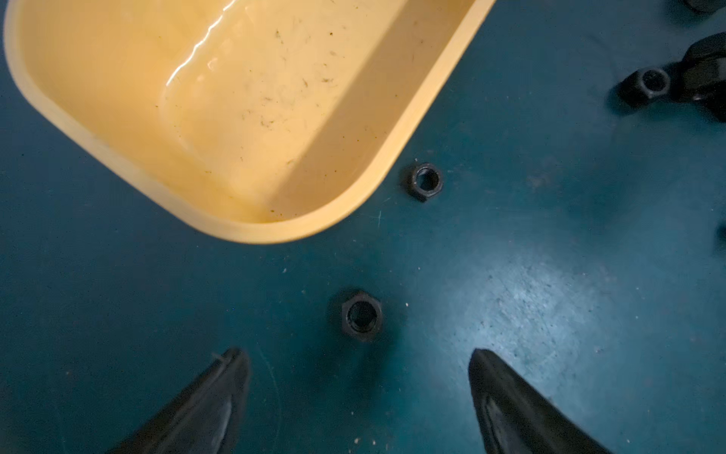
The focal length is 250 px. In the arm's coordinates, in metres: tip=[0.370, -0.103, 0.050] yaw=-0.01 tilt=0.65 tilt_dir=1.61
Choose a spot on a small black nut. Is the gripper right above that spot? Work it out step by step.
Small black nut: pixel (646, 86)
Spot straight below the gripper: (361, 339)
Error right in the picture ≈ 0.164 m
Error up in the picture ≈ 0.128 m
Picture right, in the arm's axes = (cos(yaw), sin(yaw)) = (cos(-0.01), sin(-0.01)) = (1.000, -0.010)
Picture up, in the arm's axes = (-sin(yaw), cos(yaw)) = (0.010, 1.000)
Move = error right * picture right + error up * picture up = 0.164 * (1.000, -0.010) + 0.128 * (0.010, 1.000) = (0.165, 0.126) m
Goal = tip + move = (0.370, -0.103) + (0.165, 0.126) = (0.535, 0.023) m
Distance to move = sqrt(0.165^2 + 0.126^2) = 0.208 m
Lined up (within 0.02 m)? 0.208 >= 0.02, so no
